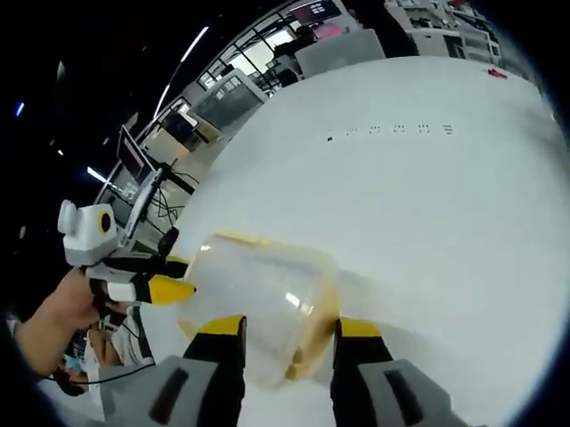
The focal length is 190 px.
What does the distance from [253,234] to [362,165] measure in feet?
0.630

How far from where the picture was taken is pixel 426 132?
192 millimetres

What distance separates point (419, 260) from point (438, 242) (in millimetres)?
28

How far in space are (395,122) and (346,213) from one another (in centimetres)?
19.3

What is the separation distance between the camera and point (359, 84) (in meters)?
0.375

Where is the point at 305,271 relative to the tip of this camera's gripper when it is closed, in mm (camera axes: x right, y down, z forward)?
(9, -9, 66)

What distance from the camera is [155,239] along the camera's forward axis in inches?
60.20

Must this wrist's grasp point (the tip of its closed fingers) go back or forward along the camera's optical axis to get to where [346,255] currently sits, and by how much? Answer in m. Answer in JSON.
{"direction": "forward", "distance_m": 0.060}

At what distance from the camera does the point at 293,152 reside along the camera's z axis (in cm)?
35.0

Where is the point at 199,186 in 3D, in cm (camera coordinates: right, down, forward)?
(-30.6, -14.6, 60.6)

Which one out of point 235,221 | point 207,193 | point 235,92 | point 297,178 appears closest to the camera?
point 297,178

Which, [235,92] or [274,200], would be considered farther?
[235,92]

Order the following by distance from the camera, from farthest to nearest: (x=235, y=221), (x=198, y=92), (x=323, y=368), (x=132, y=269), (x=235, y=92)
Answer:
1. (x=198, y=92)
2. (x=235, y=92)
3. (x=235, y=221)
4. (x=132, y=269)
5. (x=323, y=368)

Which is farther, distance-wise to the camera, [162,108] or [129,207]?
[129,207]

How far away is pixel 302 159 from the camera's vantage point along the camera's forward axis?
0.320 meters

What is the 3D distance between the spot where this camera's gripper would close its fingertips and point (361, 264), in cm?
8.1

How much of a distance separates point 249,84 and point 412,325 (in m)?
1.206

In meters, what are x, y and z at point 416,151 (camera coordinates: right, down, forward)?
(0.174, -0.101, 0.190)

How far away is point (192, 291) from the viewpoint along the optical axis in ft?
0.554

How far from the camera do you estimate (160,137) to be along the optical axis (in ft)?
11.880

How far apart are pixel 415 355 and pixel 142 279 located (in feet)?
0.858

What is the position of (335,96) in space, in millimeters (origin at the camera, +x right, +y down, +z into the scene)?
(133, -350, 399)

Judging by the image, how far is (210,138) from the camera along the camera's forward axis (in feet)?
13.035

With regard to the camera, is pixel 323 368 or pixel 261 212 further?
pixel 261 212

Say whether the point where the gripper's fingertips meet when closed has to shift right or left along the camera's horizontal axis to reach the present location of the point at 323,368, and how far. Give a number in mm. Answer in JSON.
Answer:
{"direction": "right", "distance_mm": 24}

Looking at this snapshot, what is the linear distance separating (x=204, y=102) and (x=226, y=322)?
1.184 m

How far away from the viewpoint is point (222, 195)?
437 millimetres
